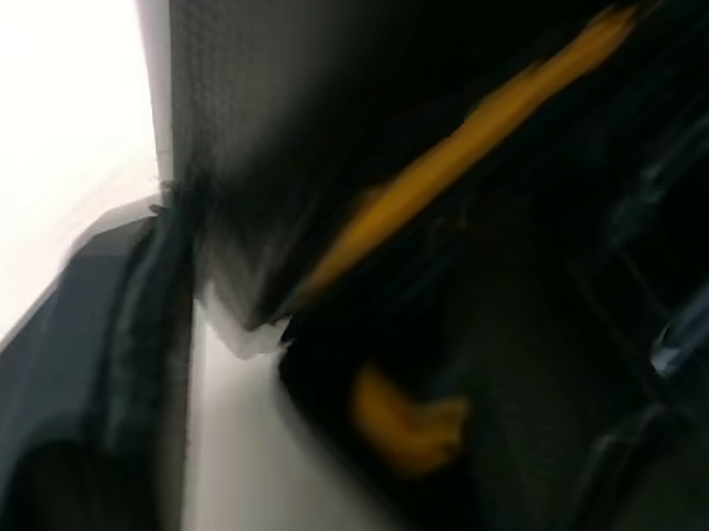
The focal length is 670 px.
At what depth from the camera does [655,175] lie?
0.527ft

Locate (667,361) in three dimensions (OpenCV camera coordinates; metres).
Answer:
(0.063, 0.019, 0.140)

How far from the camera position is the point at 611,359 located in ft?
0.222

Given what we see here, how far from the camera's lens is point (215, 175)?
67 millimetres

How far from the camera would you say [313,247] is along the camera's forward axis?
0.232 ft

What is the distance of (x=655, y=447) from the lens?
62 mm

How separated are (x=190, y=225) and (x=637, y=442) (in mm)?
51

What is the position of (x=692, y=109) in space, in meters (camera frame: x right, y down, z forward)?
(0.080, -0.037, 0.166)

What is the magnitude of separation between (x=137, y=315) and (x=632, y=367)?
0.048m

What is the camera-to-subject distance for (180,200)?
7.7 centimetres

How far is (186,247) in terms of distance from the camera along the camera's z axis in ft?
0.246

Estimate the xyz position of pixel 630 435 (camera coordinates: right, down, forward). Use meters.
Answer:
(0.025, 0.016, 0.063)

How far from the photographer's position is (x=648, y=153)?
0.163 m

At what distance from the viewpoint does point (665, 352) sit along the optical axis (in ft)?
0.465
